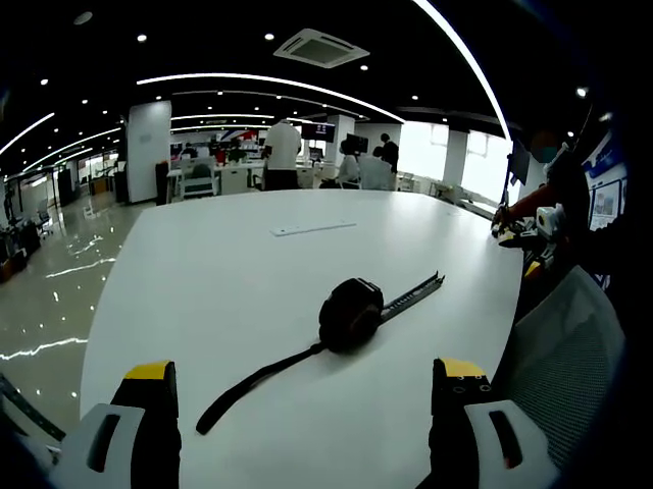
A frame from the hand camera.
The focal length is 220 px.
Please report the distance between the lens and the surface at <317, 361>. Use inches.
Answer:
~9.4 in
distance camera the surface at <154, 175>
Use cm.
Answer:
~374.6 cm
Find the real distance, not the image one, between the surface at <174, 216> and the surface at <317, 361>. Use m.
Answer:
~0.719 m
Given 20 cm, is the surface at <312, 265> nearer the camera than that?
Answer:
No
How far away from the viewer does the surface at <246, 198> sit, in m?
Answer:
~0.919 m
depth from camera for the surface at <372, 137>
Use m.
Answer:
~6.319 m
